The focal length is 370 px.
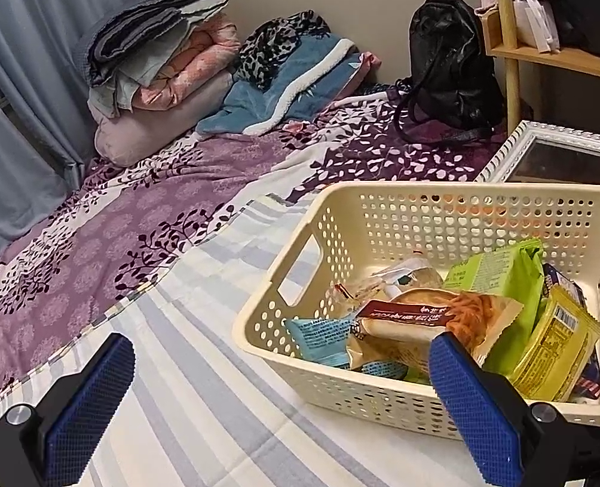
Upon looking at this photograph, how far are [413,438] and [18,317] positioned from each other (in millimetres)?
932

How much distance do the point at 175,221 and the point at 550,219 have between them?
0.754 metres

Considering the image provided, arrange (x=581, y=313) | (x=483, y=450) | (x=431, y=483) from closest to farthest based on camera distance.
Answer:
(x=483, y=450), (x=581, y=313), (x=431, y=483)

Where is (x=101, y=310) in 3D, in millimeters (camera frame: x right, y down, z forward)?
(-395, 136, 652)

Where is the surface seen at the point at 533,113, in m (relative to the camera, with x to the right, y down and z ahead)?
(0.599, -0.323, 0.753)

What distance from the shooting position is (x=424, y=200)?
31.5 cm

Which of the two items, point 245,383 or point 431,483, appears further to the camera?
point 245,383

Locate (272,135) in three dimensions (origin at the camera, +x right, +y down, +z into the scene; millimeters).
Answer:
(-77, -313, 1031)

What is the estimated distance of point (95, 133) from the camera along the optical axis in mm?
1301

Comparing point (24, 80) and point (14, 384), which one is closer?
point (14, 384)

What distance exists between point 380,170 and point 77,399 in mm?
712

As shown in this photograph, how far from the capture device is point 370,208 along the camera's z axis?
1.150ft

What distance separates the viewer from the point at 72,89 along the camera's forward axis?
119.9 cm

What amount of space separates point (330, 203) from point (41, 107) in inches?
51.59

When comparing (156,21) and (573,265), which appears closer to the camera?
(573,265)

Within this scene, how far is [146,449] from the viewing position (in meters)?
0.304

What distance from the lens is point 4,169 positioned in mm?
1036

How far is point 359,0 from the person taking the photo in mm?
947

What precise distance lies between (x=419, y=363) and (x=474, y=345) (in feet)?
0.133

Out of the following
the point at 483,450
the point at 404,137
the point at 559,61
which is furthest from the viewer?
the point at 404,137

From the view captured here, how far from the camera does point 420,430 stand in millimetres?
236

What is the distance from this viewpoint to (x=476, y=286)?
24.1 cm

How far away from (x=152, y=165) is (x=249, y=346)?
1057 mm
